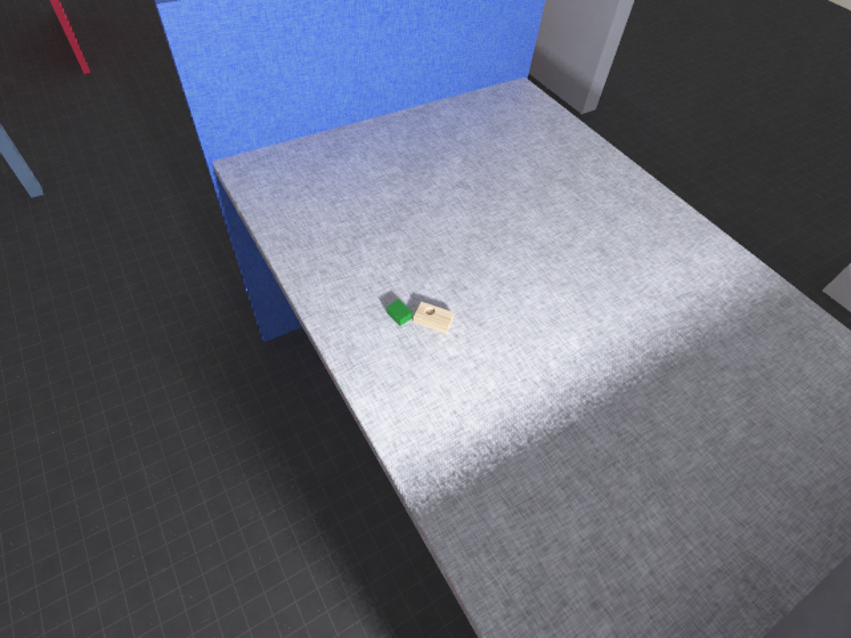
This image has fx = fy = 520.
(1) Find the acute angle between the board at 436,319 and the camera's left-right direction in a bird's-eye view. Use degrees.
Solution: 21°
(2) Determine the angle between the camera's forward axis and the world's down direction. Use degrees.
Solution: 37°
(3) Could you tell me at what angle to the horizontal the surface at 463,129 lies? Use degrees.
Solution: 0°
